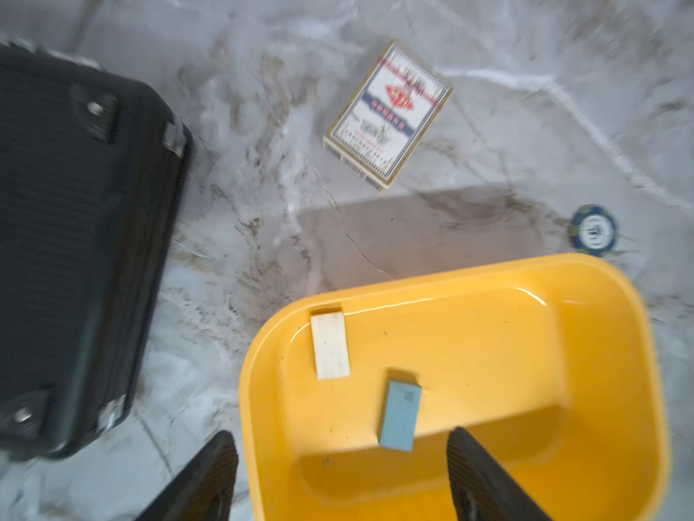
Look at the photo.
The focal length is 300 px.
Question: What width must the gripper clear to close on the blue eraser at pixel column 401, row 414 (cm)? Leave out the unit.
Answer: 2.6

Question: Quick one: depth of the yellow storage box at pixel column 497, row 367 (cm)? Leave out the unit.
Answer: 23.2

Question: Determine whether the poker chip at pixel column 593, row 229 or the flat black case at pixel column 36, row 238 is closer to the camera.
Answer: flat black case

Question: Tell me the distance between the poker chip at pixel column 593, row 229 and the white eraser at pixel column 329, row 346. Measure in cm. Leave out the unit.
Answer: 22.9

